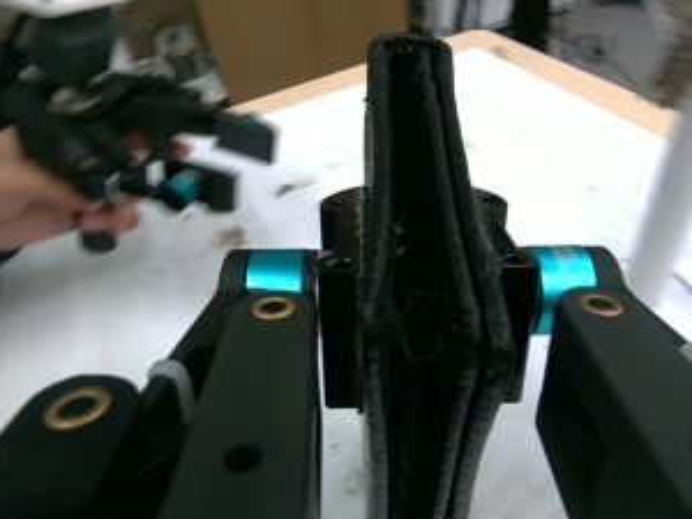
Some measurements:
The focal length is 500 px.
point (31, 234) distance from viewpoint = 31.8 cm
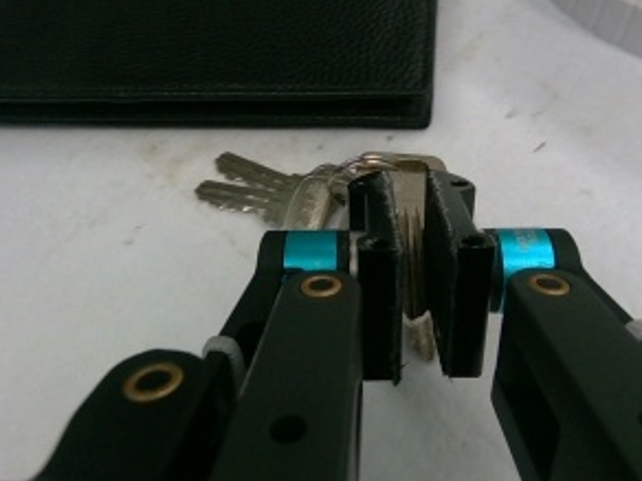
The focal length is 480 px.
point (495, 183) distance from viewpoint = 13.2 cm
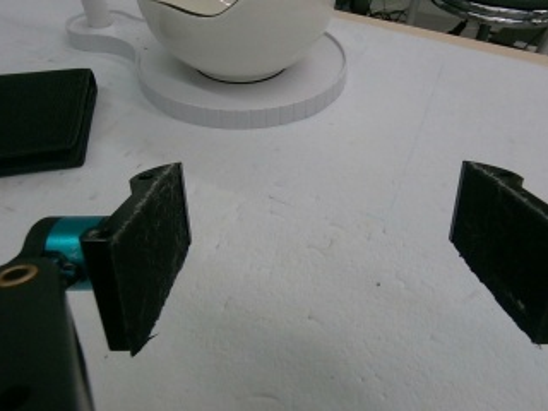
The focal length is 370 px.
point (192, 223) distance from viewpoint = 19.9 cm
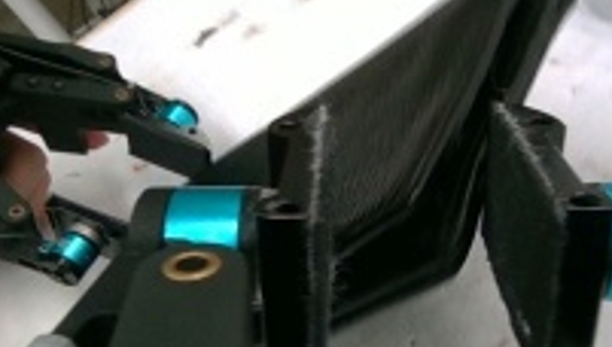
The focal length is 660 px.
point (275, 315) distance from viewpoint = 9.0 cm
